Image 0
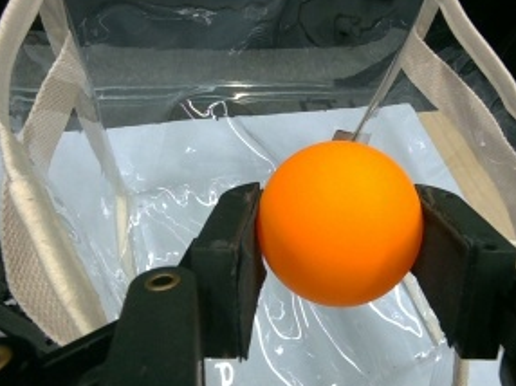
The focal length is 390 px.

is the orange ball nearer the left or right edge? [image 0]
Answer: Right
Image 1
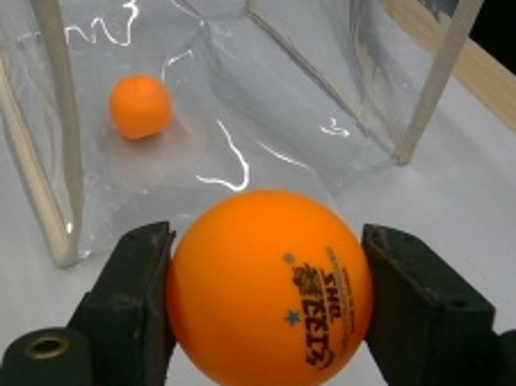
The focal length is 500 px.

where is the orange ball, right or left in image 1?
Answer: Left
